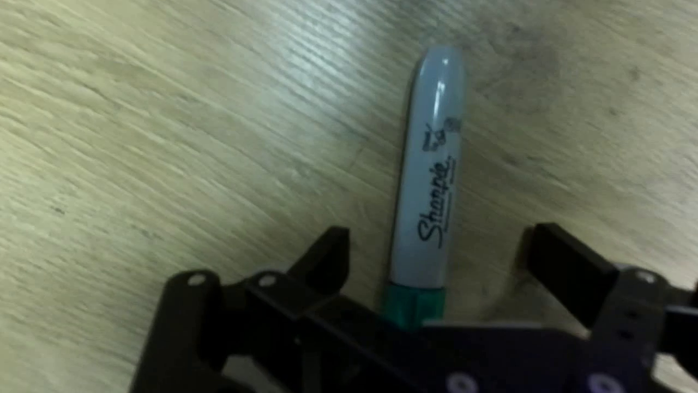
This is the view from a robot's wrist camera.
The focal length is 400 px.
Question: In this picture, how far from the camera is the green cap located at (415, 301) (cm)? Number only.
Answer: 14.8

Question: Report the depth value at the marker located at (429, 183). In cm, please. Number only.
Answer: 14.6

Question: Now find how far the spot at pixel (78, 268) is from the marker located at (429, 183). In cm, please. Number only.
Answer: 13.4

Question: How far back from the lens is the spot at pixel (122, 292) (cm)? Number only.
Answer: 15.0

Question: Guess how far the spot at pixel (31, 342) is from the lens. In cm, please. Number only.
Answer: 14.8

